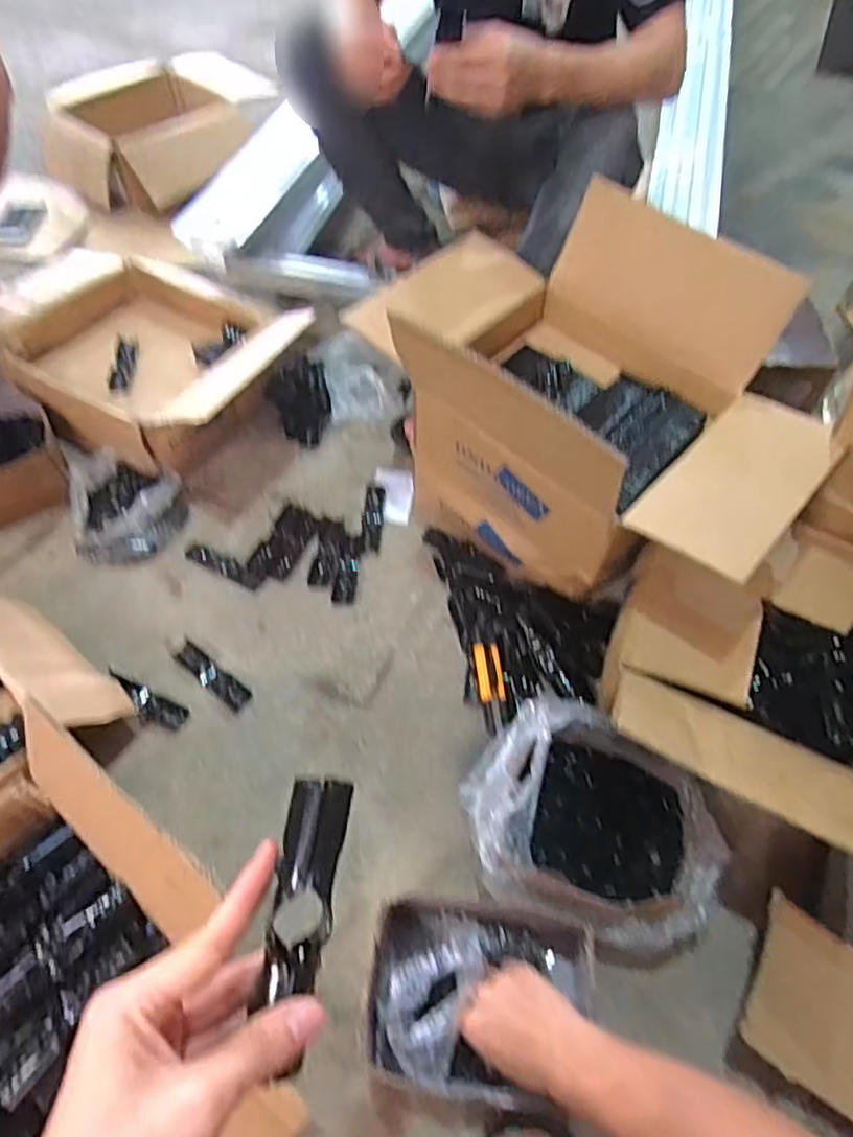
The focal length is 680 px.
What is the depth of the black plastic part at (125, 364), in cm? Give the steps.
Edges: (132, 337), (117, 393)
Real size ~ 9.5 cm
Apparent size = sqrt((132 - 117)**2 + (393 - 337)**2) = 58 px
Depth = focal length * real size / apparent size = 680 * 9.5 / 58 = 111.4 cm
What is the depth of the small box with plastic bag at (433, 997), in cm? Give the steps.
Edges: (366, 1003), (585, 1001)
Real size ~ 20.6 cm
Apparent size = sqrt((585 - 366)**2 + (1003 - 1001)**2) = 219 px
Depth = focal length * real size / apparent size = 680 * 20.6 / 219 = 64.0 cm
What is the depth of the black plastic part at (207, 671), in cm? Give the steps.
Edges: (177, 647), (246, 705)
Real size ~ 11.8 cm
Apparent size = sqrt((246 - 177)**2 + (705 - 647)**2) = 90 px
Depth = focal length * real size / apparent size = 680 * 11.8 / 90 = 89.2 cm
